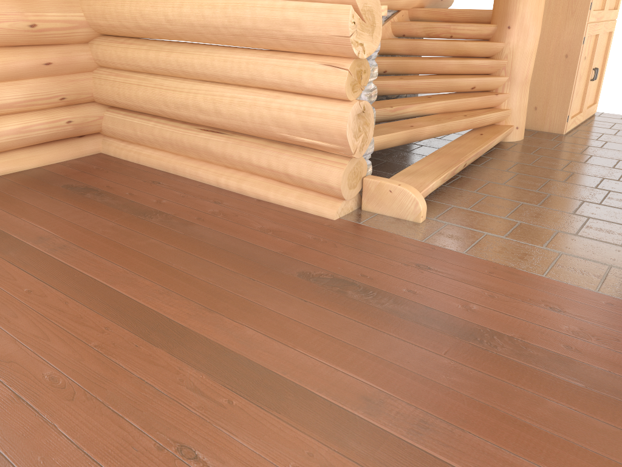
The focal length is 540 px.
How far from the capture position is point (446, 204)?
14.7 feet

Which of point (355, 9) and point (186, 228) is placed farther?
point (186, 228)

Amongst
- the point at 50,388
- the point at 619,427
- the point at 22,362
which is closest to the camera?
the point at 619,427

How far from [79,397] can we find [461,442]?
157cm

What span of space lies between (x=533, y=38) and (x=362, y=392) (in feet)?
17.3

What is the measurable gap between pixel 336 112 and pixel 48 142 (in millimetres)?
3258

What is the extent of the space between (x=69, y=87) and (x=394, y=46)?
11.6 ft

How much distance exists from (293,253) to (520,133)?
13.7 feet

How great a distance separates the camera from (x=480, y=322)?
9.30 feet

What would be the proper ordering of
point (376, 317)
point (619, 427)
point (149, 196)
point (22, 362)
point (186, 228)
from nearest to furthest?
point (619, 427), point (22, 362), point (376, 317), point (186, 228), point (149, 196)

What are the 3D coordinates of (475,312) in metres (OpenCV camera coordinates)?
(0.89, 0.43, 2.92)

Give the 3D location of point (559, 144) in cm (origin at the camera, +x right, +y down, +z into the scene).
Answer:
(294, -105, 637)

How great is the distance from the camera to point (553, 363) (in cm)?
252

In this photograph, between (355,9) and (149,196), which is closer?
(355,9)

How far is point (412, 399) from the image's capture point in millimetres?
2283

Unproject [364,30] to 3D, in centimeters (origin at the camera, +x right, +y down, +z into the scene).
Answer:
(37, -138, 366)

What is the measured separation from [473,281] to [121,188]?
10.1 ft

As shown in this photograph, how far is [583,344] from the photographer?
2667 mm

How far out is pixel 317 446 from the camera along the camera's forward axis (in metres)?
2.04

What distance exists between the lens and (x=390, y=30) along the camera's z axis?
6427 mm

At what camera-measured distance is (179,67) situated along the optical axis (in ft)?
15.4

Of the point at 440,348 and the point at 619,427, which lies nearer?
the point at 619,427

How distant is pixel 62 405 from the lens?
7.30 ft
